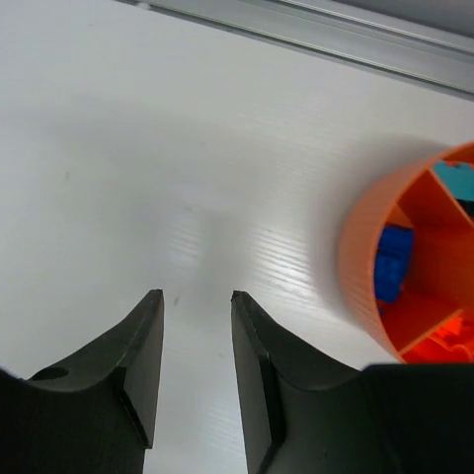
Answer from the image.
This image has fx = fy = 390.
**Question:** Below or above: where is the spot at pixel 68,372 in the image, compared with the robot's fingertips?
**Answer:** below

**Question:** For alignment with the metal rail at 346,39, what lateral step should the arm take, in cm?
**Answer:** 11.5 centimetres right

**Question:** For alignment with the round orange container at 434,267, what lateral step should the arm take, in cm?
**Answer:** 13.8 centimetres right

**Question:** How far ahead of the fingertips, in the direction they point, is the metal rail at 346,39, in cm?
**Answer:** 23.3 centimetres

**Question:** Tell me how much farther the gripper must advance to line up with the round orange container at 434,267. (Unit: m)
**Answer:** 0.054 metres

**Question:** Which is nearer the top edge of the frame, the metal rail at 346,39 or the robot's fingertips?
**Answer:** the metal rail at 346,39

